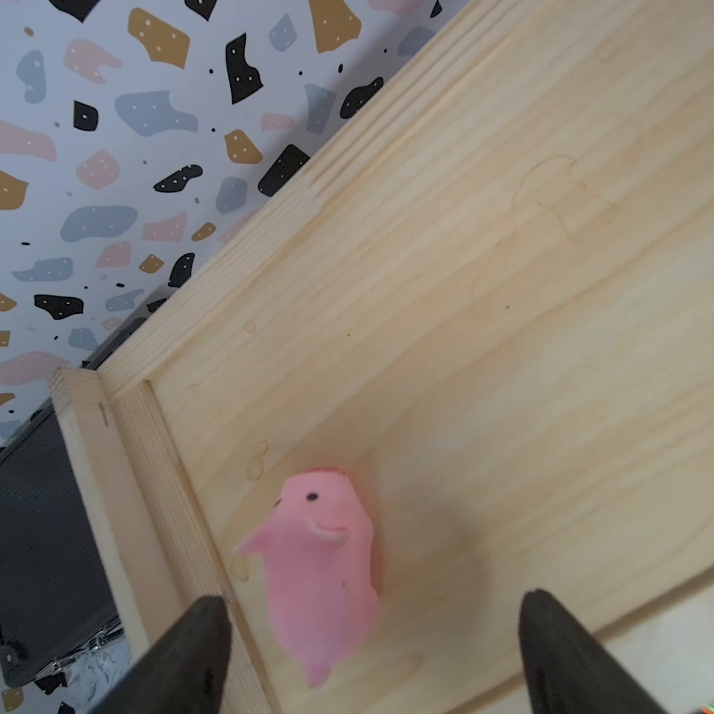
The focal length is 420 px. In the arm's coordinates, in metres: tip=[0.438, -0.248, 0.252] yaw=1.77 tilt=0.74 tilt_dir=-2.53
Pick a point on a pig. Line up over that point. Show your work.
Pig: pixel (323, 564)
Going straight down, the gripper lands at: (408, 581)
Offset right in the image ≈ -0.018 m
Offset up in the image ≈ 0.008 m
Image right, in the arm's axes = (cos(yaw), sin(yaw)) = (cos(1.77), sin(1.77)) = (-0.198, 0.980)
Image up, in the arm's axes = (-sin(yaw), cos(yaw)) = (-0.980, -0.198)
Move = offset right × image right + offset up × image up = -0.018 × (-0.198, 0.980) + 0.008 × (-0.980, -0.198) = (-0.004, -0.019) m
Target = tip + move = (0.438, -0.248) + (-0.004, -0.019) = (0.434, -0.267) m
Distance to move = √((-0.004)² + (-0.019)²) = 0.019 m
Lined up already (within 0.02 m)? 0.019 < 0.02, so yes
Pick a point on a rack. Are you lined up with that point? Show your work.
Rack: pixel (622, 314)
Going straight down, the gripper lands at: (408, 581)
Offset right in the image ≈ 0.063 m
Offset up in the image ≈ 0.069 m
Image right, in the arm's axes = (cos(yaw), sin(yaw)) = (cos(1.77), sin(1.77)) = (-0.198, 0.980)
Image up, in the arm's axes = (-sin(yaw), cos(yaw)) = (-0.980, -0.198)
Move = offset right × image right + offset up × image up = 0.063 × (-0.198, 0.980) + 0.069 × (-0.980, -0.198) = (-0.080, 0.048) m
Target = tip + move = (0.438, -0.248) + (-0.080, 0.048) = (0.358, -0.200) m
Distance to move = √((-0.080)² + 0.048²) = 0.093 m
Lined up (within 0.02 m)? 0.093 ≥ 0.02, so no
